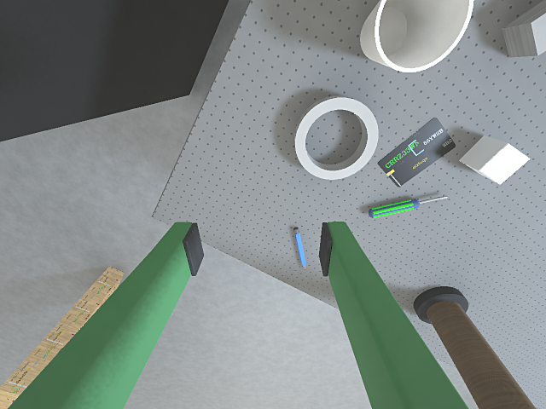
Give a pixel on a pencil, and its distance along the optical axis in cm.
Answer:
(299, 246), 39.5 cm

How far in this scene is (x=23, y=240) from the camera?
4.968 feet

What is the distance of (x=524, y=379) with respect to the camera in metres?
0.584

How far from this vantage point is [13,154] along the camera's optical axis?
1.216 meters

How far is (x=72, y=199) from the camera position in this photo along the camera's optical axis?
52.71 inches

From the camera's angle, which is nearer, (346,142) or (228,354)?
(346,142)

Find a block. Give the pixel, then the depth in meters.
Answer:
[527, 32], 0.225 meters

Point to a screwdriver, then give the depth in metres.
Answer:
(399, 207), 0.341 metres

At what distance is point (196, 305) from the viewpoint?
1.761 meters

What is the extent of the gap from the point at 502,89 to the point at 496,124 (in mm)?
42

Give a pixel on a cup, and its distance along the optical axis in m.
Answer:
(414, 31), 0.237 m

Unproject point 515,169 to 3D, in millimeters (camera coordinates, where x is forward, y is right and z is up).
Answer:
(281, 293, 43)

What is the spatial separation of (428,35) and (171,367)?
9.516ft

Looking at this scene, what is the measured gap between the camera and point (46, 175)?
126.7cm

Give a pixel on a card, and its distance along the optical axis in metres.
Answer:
(417,152), 0.315 metres

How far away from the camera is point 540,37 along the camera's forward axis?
22.2 centimetres

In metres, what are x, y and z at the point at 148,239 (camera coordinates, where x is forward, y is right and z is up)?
(1.462, -0.784, -0.222)

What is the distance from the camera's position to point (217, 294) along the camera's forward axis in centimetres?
168.7

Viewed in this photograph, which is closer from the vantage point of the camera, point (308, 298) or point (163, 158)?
point (163, 158)

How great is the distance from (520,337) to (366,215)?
491mm

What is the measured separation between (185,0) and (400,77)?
24.60 inches

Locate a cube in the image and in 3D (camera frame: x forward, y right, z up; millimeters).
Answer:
(494,158), at (276, 263, 54)

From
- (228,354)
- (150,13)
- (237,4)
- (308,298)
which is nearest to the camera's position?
(150,13)
